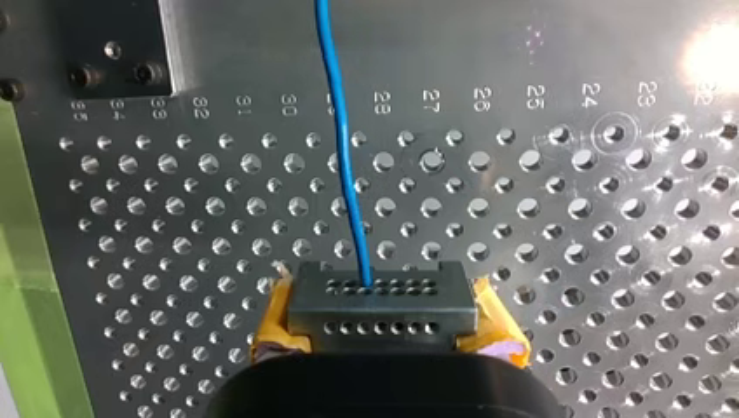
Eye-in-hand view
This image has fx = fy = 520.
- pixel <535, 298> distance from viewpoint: 231 millimeters.
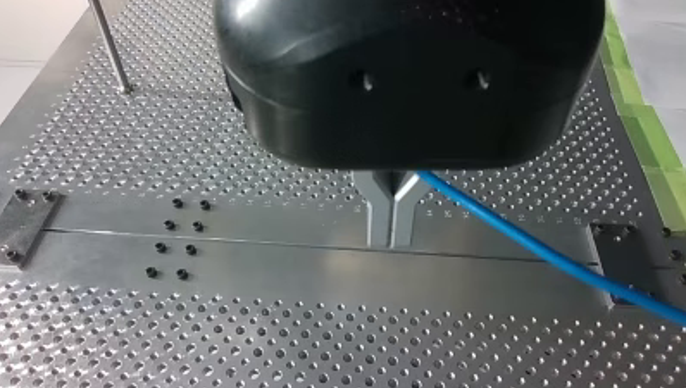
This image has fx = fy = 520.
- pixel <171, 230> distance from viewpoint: 555 millimeters.
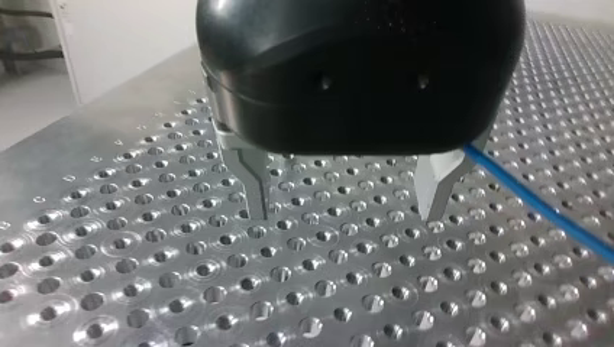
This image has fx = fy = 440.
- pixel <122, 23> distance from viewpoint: 1386 millimeters.
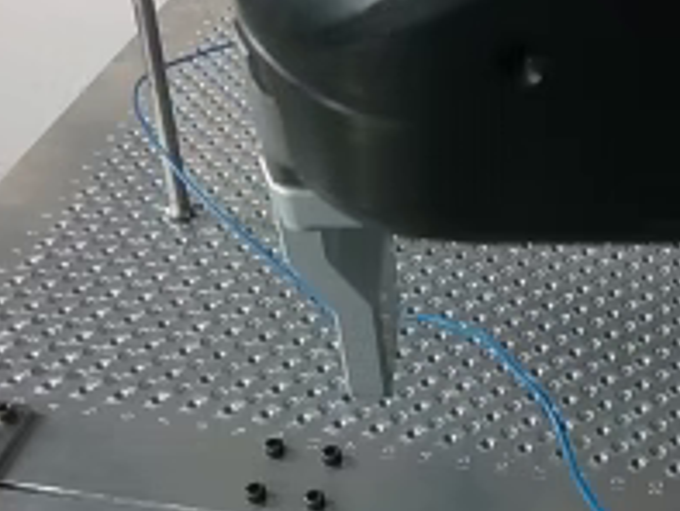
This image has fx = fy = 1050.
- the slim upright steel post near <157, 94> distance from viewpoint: 669 millimeters.
